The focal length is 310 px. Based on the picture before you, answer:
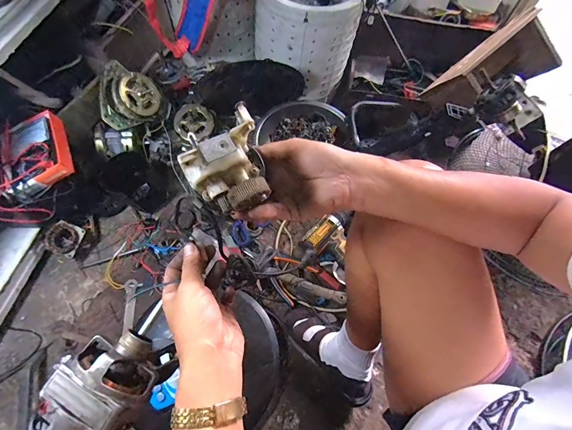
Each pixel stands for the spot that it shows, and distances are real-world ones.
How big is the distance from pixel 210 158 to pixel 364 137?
0.816 meters

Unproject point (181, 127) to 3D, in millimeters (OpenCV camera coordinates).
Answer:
(-293, -245, 871)

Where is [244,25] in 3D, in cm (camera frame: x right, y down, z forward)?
(-11.4, -51.4, 84.6)

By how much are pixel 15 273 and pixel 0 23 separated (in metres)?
0.492

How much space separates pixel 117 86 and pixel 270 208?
663 mm

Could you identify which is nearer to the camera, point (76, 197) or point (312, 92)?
point (76, 197)

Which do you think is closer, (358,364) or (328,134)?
(358,364)

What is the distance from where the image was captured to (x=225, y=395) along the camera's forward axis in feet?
0.799

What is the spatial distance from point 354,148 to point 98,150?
674 millimetres

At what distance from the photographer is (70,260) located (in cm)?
76.5

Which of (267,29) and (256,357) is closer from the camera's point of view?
(256,357)

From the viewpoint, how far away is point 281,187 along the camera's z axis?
13.17 inches

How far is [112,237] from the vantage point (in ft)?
2.644

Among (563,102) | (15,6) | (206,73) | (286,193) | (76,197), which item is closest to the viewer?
(286,193)

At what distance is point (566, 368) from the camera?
271 mm

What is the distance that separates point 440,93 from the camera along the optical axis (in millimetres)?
835

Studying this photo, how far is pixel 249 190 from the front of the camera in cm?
27.0

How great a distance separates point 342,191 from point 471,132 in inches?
32.53

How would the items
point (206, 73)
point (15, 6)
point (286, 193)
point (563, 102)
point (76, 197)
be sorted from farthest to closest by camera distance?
point (563, 102) → point (206, 73) → point (76, 197) → point (15, 6) → point (286, 193)

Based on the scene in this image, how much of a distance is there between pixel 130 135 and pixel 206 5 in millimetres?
367

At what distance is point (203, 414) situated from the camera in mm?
230

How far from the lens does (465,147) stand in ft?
3.148

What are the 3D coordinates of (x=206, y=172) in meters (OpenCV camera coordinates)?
(-0.068, -0.036, 0.267)
